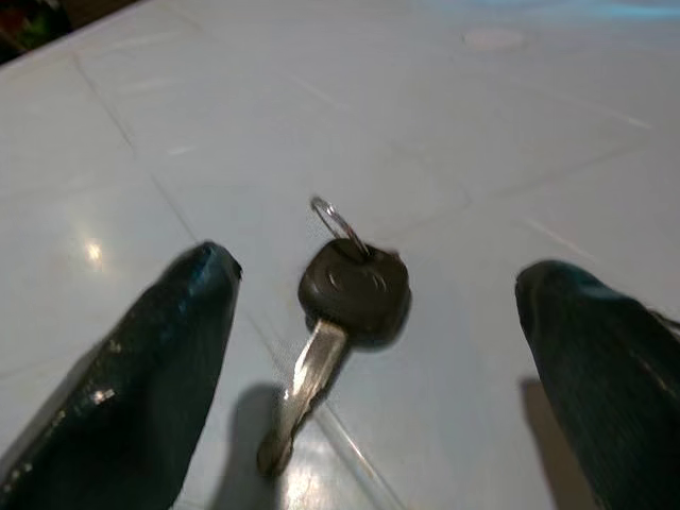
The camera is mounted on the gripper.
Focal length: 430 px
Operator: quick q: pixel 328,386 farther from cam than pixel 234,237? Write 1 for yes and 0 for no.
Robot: 0
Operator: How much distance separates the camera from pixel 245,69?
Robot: 31.0 cm
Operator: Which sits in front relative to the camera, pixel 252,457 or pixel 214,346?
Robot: Pixel 214,346
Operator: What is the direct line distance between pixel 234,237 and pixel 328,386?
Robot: 7.8 cm
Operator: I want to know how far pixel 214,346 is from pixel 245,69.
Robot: 27.6 cm
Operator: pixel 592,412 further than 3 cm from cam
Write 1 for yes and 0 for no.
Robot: 1
